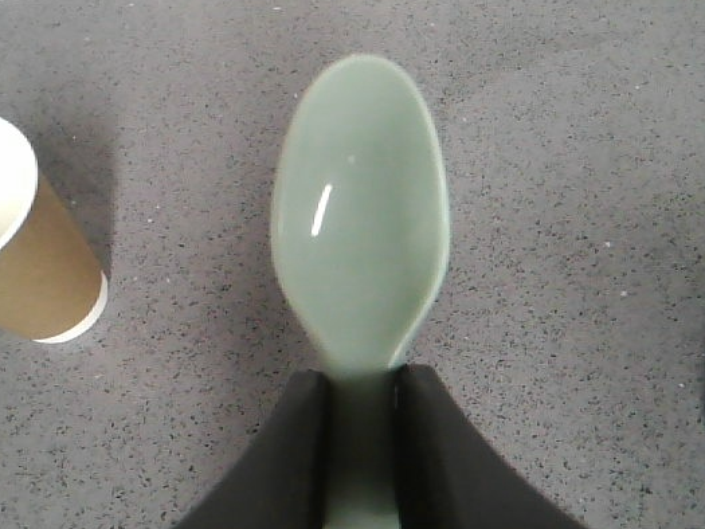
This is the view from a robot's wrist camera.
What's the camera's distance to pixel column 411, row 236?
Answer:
12.8 centimetres
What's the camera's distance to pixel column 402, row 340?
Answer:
12.4 centimetres
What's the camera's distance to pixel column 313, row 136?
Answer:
13.2 centimetres
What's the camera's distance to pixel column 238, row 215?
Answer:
42.9 centimetres
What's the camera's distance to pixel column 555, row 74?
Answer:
46.9 centimetres
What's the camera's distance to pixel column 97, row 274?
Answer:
39.4 centimetres
